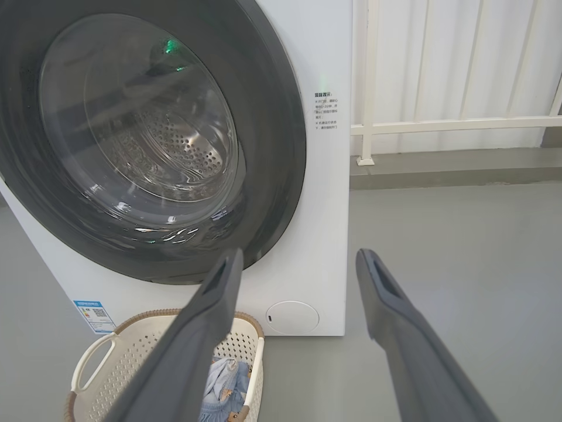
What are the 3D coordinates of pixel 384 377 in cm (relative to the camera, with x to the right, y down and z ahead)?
(18.2, 29.4, 50.6)

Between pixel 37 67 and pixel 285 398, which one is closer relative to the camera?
pixel 37 67

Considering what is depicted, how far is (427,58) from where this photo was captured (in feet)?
3.42

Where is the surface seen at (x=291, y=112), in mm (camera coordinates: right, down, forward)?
(11, -105, 308)

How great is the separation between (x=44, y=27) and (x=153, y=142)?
180mm

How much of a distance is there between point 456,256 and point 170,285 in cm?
71.0

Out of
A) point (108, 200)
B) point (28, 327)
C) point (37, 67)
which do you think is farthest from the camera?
point (28, 327)

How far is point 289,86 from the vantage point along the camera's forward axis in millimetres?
296

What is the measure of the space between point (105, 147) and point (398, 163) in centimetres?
109.2

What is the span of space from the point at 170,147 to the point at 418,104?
1.01 m

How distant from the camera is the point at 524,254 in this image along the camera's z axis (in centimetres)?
73.8

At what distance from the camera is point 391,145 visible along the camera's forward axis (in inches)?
50.75

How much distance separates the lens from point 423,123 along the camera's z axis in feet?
3.63

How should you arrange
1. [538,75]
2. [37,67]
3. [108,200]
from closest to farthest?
[37,67], [108,200], [538,75]

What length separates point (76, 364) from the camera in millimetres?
600

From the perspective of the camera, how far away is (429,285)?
2.242 ft

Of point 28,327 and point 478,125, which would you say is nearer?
point 28,327

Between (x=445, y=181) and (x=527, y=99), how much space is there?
1.458 ft

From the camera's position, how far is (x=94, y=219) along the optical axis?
1.491ft

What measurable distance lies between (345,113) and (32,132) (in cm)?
42.8

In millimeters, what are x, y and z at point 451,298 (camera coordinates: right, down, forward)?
(385, 198, 644)

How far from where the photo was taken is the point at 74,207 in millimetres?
447

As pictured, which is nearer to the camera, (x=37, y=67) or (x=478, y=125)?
(x=37, y=67)
